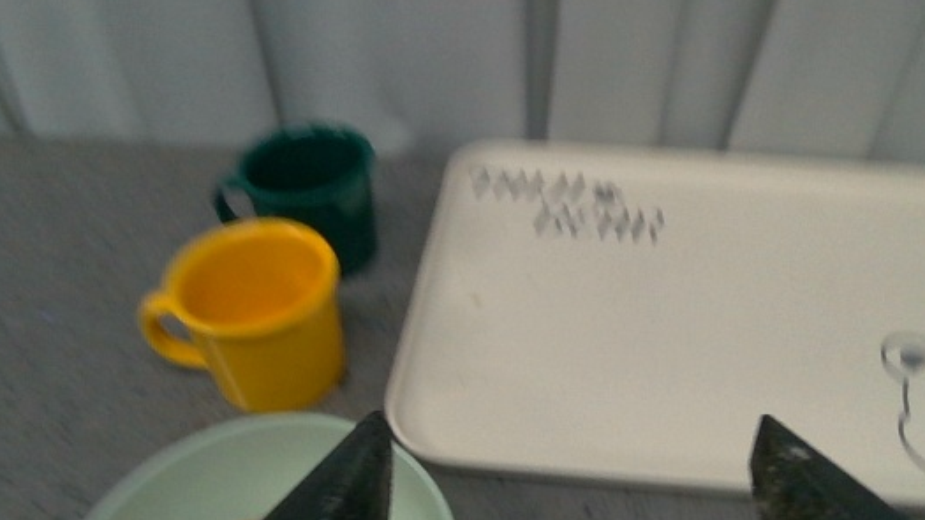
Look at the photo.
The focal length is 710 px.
Operator: To group a napkin with the yellow mug, which side of the photo, right or left, should it be placed on?
Robot: left
Operator: Seen from the camera, would moving leftward make the gripper's sideways miss of the yellow mug worse?
Robot: no
